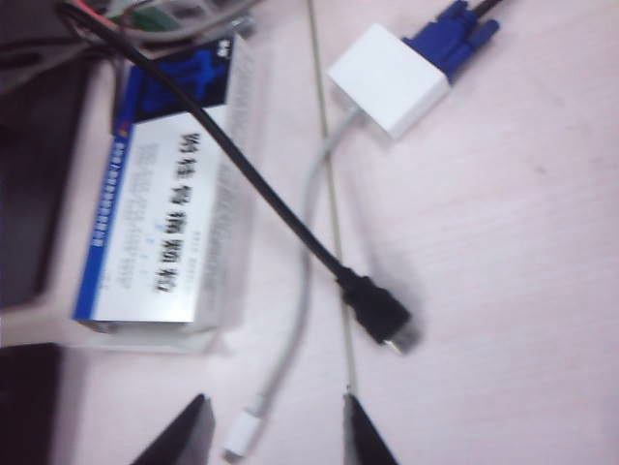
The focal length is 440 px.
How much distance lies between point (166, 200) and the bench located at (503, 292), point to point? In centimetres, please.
19.4
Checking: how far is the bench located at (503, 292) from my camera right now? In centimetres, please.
19.0
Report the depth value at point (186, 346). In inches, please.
9.5
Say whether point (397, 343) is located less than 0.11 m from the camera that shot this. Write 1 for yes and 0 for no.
0
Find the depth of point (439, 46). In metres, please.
0.223
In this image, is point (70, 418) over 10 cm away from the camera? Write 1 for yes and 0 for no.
1
